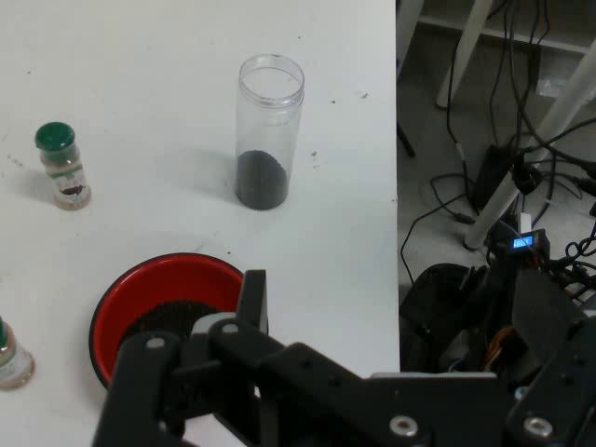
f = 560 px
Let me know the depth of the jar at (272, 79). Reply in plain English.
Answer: The jar at (272, 79) sits about 542 mm away.
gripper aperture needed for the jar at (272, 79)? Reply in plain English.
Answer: I'd put it at 61 mm.
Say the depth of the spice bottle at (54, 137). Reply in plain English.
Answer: It's 551 mm away.
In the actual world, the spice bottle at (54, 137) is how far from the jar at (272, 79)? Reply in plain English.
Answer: Around 219 mm.
